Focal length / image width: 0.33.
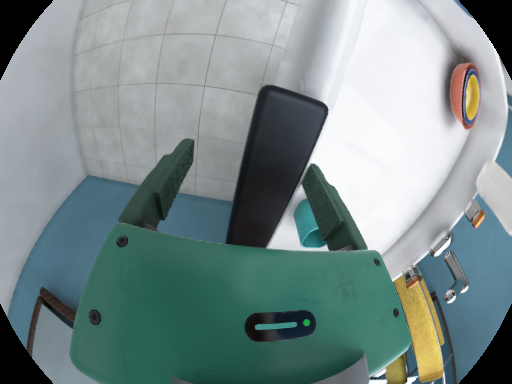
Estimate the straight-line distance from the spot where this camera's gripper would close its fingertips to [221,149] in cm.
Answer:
91.4

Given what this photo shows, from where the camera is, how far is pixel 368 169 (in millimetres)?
250

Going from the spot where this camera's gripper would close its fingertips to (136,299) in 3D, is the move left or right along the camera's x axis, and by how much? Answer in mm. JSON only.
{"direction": "left", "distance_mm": 25}

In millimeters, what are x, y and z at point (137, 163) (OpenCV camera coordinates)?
(-870, -209, 1011)

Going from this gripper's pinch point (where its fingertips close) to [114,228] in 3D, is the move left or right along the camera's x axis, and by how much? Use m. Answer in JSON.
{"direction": "left", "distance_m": 0.041}

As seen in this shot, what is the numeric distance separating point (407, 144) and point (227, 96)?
84.8 centimetres

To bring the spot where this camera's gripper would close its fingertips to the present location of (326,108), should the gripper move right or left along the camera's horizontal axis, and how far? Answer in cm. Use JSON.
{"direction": "right", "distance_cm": 3.7}

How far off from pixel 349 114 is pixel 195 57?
0.872m

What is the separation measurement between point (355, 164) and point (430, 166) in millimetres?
255

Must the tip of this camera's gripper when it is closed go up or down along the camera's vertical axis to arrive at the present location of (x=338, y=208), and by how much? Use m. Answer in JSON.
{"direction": "down", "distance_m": 0.038}

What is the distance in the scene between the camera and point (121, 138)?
874mm

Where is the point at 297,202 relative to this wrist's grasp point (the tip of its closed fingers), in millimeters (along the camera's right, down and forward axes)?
(77, 46, 147)

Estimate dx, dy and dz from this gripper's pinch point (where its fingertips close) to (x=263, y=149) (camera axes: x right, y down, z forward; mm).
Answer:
(7, 7, -66)

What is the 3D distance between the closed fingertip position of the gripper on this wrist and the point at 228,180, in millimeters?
1023

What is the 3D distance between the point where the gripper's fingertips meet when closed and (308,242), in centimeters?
19.2

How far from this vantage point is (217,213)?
113.8cm

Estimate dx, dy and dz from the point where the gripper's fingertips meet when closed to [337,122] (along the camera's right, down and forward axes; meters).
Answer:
(0.117, -0.069, 0.057)

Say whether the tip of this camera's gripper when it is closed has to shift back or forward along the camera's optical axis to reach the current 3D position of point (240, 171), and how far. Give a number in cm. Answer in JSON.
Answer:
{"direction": "back", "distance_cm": 5.5}

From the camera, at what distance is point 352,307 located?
3.8cm

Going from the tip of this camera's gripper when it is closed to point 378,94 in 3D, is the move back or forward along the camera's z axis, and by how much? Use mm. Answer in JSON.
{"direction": "forward", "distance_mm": 25}
